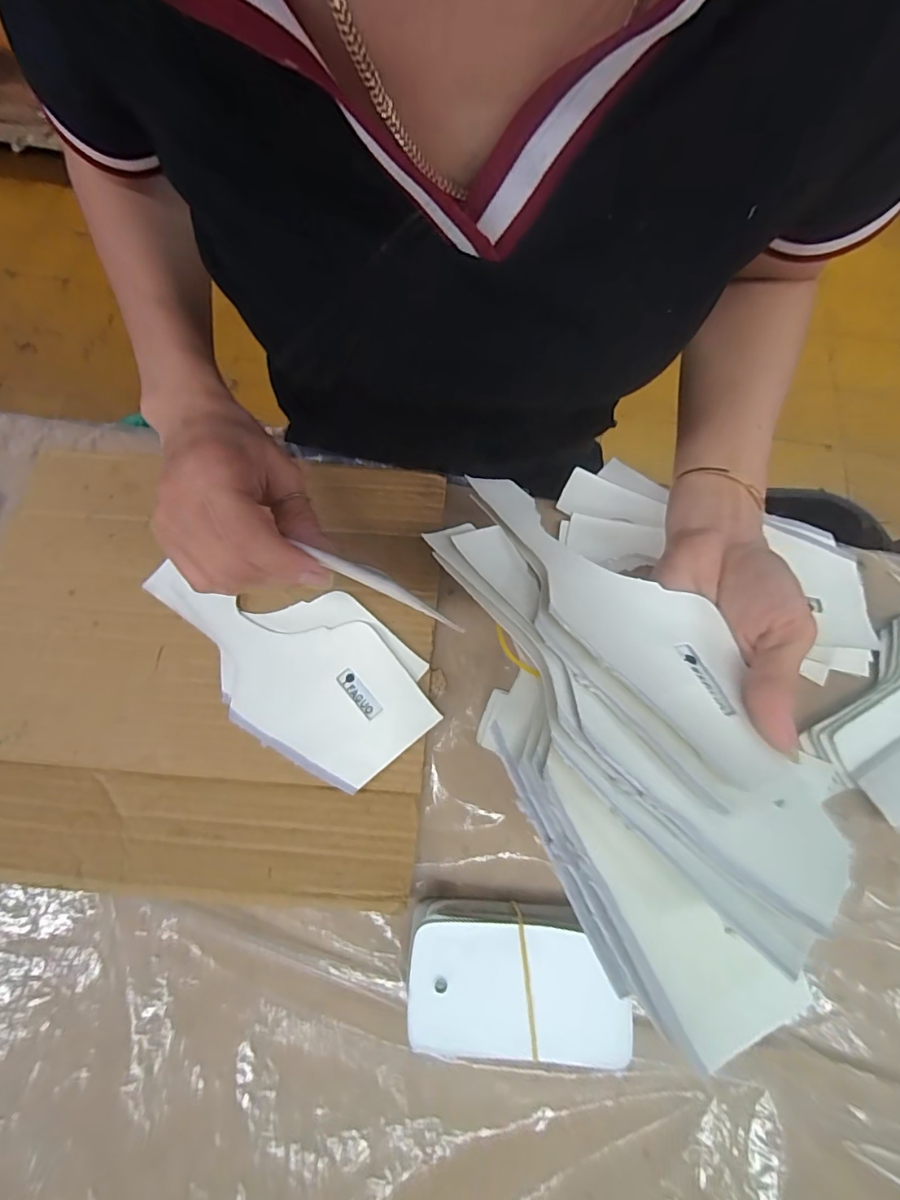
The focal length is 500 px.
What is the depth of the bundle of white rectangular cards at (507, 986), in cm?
25.7
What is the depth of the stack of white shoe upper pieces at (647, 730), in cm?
20.4
